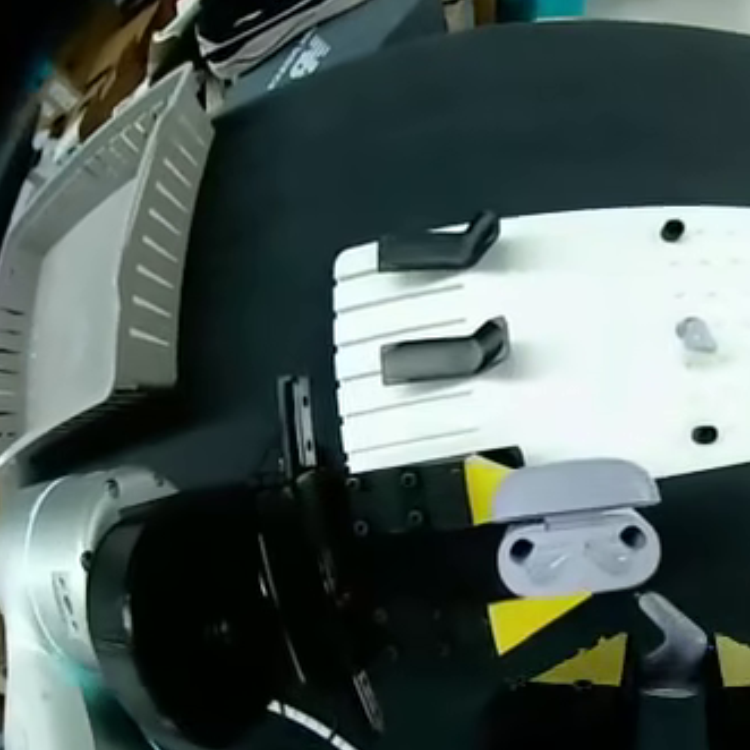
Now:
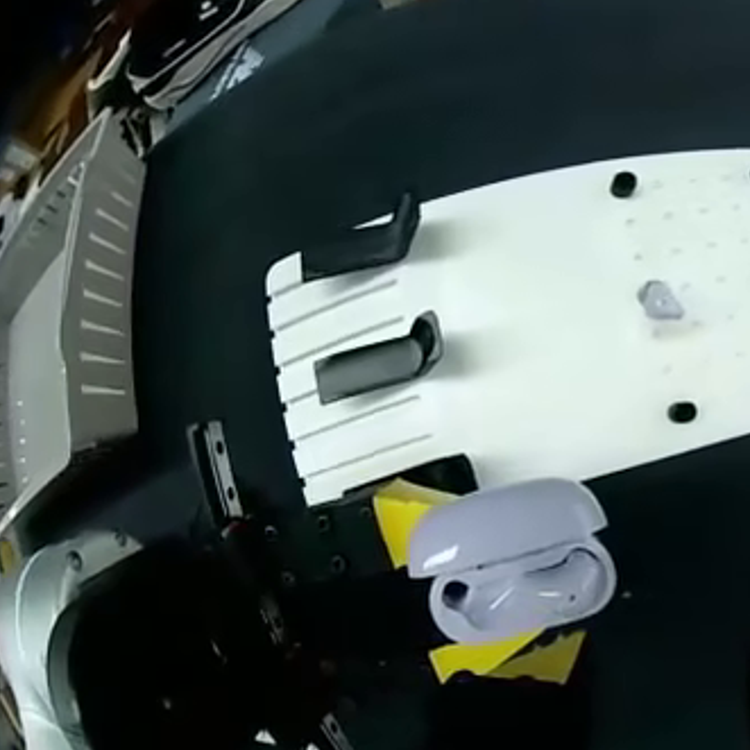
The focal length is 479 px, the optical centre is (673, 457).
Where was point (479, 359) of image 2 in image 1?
[530, 365]
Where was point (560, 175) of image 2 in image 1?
[619, 214]
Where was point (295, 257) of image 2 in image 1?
[371, 246]
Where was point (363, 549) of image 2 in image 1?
[445, 506]
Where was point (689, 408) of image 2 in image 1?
[711, 432]
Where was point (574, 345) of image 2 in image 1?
[617, 365]
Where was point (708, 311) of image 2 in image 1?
[734, 349]
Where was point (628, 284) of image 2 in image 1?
[669, 317]
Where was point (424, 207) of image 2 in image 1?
[502, 223]
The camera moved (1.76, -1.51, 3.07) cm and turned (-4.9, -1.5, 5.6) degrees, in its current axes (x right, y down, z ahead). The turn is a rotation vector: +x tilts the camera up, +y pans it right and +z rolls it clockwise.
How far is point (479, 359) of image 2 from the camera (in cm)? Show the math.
Match in image 1: (530, 365)
Lens distortion: too large to triangulate
Depth by eye ≈ 21.0 cm
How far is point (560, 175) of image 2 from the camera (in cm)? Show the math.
Match in image 1: (619, 214)
Lens distortion: too large to triangulate
Depth by eye ≈ 20.8 cm
